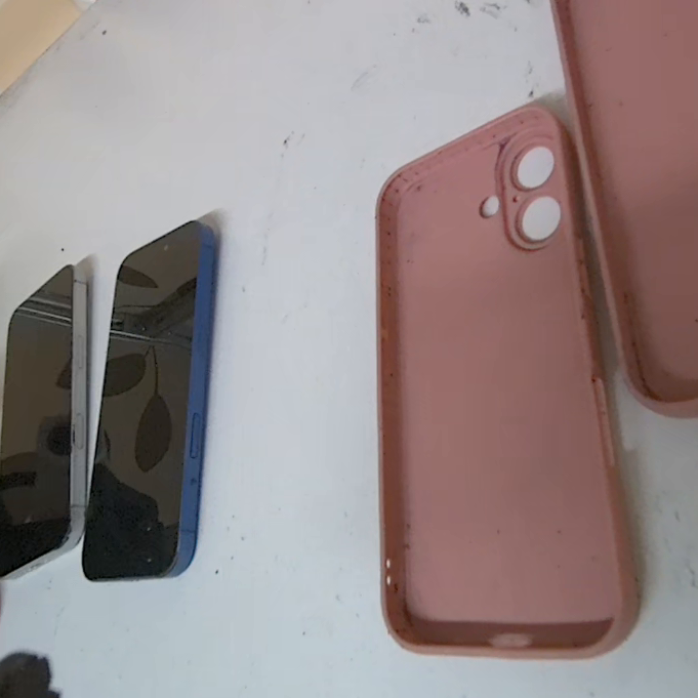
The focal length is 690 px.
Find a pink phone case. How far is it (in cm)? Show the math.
Pixel: (505, 555)
Edges: (445, 147), (518, 655)
Size in the image = √((518 - 445)² + (655 - 147)²) = 513 px
Physical size ≈ 15.4 cm
Distance = focal length × physical size / size in the image = 690 × 15.4 / 513 = 20.7 cm
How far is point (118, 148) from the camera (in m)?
0.417
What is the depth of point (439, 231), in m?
0.241
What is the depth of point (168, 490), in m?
0.280
